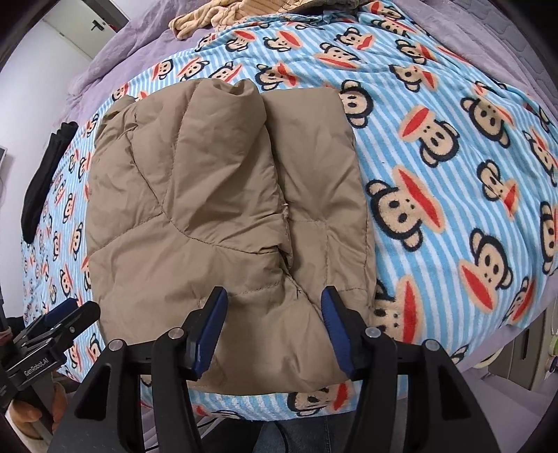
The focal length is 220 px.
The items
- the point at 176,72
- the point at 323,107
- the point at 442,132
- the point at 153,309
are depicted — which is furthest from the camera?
the point at 176,72

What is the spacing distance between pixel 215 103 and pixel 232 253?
10.7cm

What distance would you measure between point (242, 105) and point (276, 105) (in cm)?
3.7

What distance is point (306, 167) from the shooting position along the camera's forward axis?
5.86 inches

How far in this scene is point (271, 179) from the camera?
0.470 ft

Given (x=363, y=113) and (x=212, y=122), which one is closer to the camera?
(x=212, y=122)

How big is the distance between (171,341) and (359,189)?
139mm

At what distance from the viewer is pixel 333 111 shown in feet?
0.476

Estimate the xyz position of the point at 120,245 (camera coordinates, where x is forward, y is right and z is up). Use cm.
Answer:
(14.1, -12.3, -0.6)

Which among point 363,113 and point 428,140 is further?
point 363,113

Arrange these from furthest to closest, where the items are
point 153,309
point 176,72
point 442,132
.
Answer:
point 176,72 → point 442,132 → point 153,309

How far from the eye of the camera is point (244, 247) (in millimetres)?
129

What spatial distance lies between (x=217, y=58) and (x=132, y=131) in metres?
0.314

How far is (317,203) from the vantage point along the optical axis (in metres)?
0.150

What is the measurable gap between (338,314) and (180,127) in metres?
0.161

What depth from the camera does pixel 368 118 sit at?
0.206 m

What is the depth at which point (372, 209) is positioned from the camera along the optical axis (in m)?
0.194

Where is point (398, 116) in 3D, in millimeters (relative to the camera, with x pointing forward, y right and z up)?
(192, 147, 145)

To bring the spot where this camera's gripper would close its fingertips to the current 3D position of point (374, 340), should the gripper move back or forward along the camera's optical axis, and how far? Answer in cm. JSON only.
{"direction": "back", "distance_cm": 6.2}

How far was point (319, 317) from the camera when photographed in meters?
0.120

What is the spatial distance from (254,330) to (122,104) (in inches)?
12.63

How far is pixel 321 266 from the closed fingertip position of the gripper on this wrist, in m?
0.037

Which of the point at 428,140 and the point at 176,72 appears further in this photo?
the point at 176,72

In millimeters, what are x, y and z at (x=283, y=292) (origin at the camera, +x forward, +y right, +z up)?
(131, 6, -34)

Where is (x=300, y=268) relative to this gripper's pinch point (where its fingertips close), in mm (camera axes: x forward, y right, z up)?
(14, 17, 16)

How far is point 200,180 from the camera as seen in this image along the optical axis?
0.135 meters

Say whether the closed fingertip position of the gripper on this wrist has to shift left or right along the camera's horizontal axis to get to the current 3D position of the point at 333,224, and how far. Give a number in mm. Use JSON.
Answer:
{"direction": "right", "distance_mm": 40}
